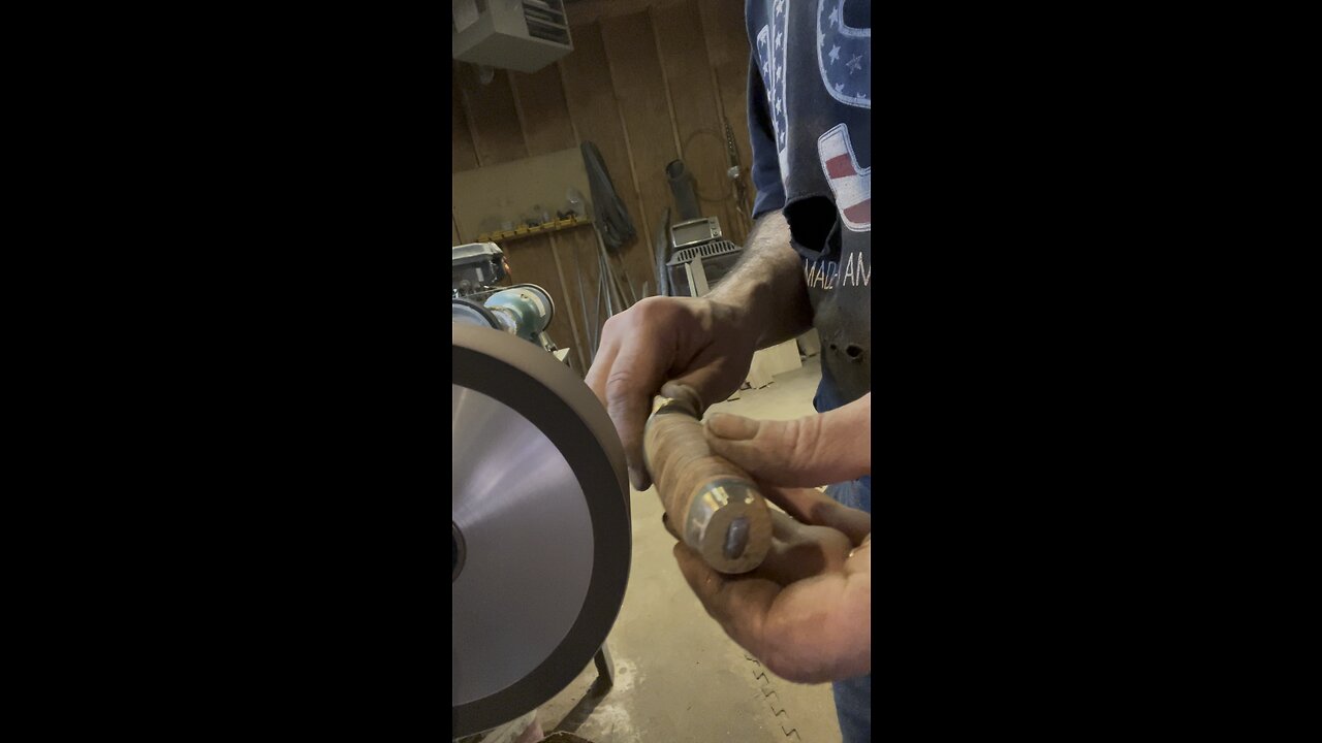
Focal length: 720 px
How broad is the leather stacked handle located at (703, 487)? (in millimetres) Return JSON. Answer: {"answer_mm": 43}
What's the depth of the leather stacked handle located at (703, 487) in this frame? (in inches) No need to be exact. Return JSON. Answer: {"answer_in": 14}
